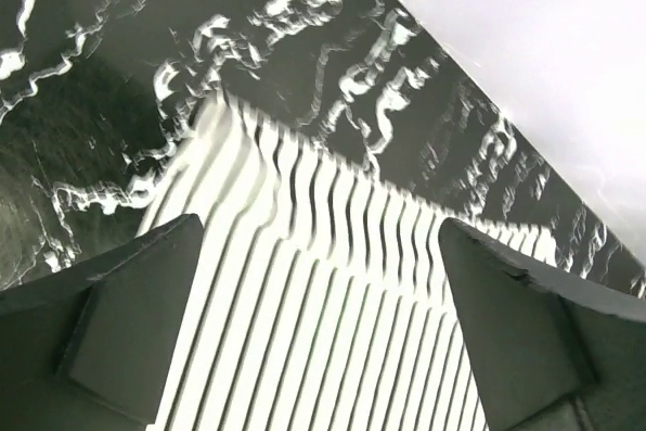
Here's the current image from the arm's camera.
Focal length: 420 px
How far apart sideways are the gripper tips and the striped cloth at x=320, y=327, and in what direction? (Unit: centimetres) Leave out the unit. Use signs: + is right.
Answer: -0.3
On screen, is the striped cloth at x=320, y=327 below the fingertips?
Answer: yes
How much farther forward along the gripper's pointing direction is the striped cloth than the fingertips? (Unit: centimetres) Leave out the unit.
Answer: 4.6
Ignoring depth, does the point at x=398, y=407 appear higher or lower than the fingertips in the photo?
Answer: lower
